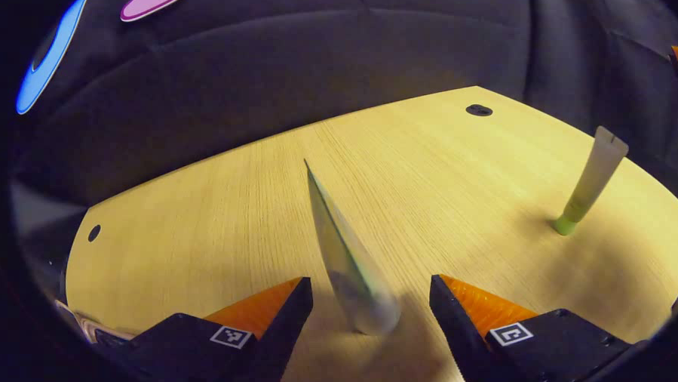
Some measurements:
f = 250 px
The green cap @ (566,226) is at a depth of 155 mm.
Measured from the camera, the spot at pixel (522,315) is 71 mm away.
The green cap @ (566,226) lies at a distance from the spot at pixel (222,10) of about 519 mm.
